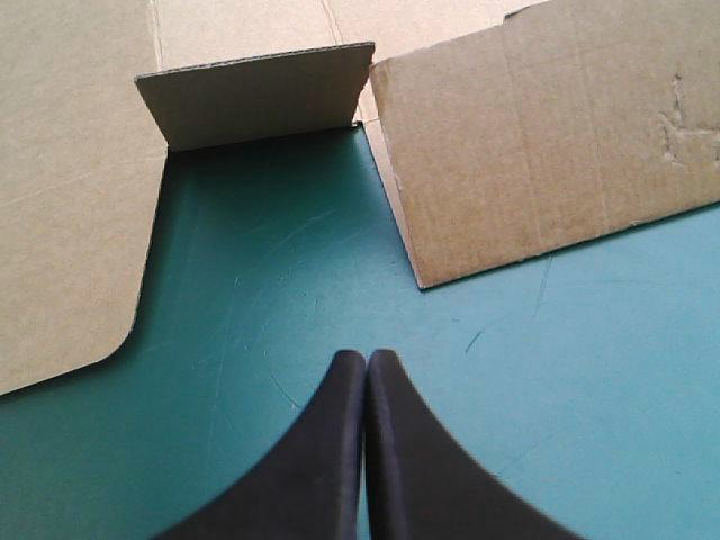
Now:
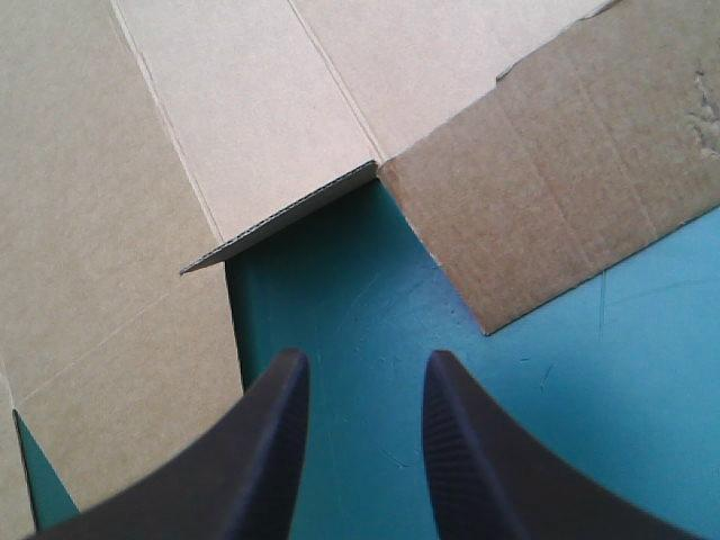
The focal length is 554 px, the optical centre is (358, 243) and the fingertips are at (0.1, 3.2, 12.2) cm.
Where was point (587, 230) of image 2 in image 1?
[548, 200]
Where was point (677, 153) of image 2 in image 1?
[643, 148]
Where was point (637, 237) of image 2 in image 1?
[590, 224]
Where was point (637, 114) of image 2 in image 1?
[617, 96]
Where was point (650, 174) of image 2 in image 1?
[616, 162]
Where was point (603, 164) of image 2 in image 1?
[577, 136]
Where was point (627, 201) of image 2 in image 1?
[589, 182]
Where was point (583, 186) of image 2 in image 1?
[554, 151]
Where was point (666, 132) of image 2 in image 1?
[638, 123]
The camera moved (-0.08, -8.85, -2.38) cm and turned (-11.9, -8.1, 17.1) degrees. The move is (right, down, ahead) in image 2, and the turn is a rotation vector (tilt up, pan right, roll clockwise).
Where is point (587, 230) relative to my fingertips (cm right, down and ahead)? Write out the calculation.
Same point in image 1: (548, 200)
Lens distortion: small
With the camera's turn undone = (548, 200) rotated by (11.9, 8.1, -17.1) degrees = (610, 2)
Disparity in y = 2 − 230 = -228 px
Pixels from centre = 2 − 243 = -241 px
Depth = (focal length × move down − pixels from centre × move ahead) ÷ disparity = (554 × (-8.85) − (-241) × (-2.38)) ÷ (-228) = (-4902.9 − 573.58) ÷ (-228) = -5476.48 ÷ (-228) = 24.0 cm
Right of the camera = (x − centre x) × depth ÷ focal length = (587 − 358) × 24.0 ÷ 554 = 9.9 cm
Down from the camera = (y − centre y) × depth ÷ focal length = (230 − 243) × 24.0 ÷ 554 = -0.6 cm
From the fingertips = (right, down, depth) − fingertips = (9.9, -0.6, 24.0) − (0.1, 3.2, 12.2) = (9.8, -3.8, 11.8) cm
Between the fingers? no
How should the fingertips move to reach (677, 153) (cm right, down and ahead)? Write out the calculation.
Same point in image 1: (643, 148)
Lens distortion: small
With the camera's turn undone = (643, 148) rotated by (11.9, 8.1, -17.1) degrees = (711, -99)
Disparity in y = -99 − 153 = -252 px
Pixels from centre = -99 − 243 = -342 px
Depth = (focal length × move down − pixels from centre × move ahead) ÷ disparity = (554 × (-8.85) − (-342) × (-2.38)) ÷ (-252) = (-4902.9 − 813.96) ÷ (-252) = -5716.86 ÷ (-252) = 22.7 cm
Right of the camera ≈ 12.9 cm
Down from the camera ≈ -3.7 cm
From the fingertips = (right, down, depth) − fingertips = (12.9, -3.7, 22.7) − (0.1, 3.2, 12.2) = (12.8, -6.9, 10.5) cm
Between the fingers? no
